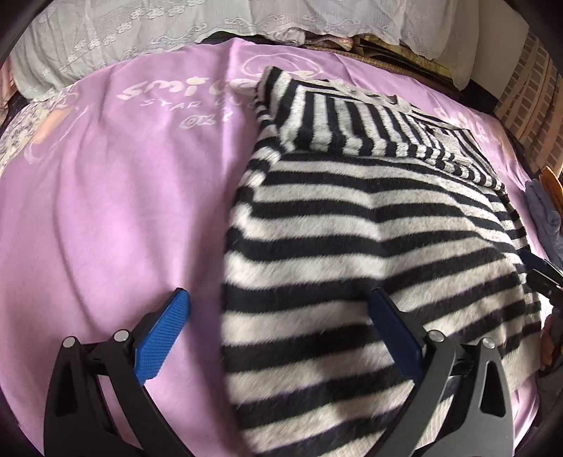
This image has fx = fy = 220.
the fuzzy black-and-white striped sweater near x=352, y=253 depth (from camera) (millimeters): 123
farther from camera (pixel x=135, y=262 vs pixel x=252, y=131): pixel x=252, y=131
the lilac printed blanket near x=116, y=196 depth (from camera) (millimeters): 127
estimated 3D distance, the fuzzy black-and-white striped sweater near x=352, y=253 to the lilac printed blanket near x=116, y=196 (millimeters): 170
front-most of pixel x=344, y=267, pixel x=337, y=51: pixel x=344, y=267
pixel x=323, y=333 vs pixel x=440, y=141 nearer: pixel x=323, y=333
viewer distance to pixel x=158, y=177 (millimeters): 144
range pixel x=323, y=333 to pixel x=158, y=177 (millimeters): 154
